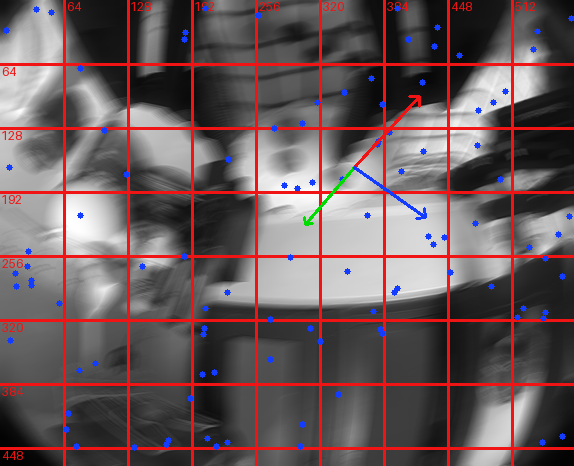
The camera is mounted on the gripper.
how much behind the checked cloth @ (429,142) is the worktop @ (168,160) About 0.088 meters
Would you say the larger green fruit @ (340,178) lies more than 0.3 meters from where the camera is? Yes
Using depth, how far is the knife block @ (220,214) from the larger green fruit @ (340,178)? About 0.232 meters
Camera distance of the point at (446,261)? About 0.404 meters
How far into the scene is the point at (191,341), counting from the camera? About 0.497 meters
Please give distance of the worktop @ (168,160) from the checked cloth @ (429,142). About 0.549 meters
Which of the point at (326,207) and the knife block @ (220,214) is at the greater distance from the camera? The point at (326,207)
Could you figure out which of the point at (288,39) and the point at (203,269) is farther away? The point at (203,269)
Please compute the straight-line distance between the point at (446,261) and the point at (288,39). About 0.525 meters
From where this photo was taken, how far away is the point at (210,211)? About 0.375 meters
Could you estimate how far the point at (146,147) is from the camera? About 0.393 meters
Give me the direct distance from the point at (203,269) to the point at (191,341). About 0.351 meters
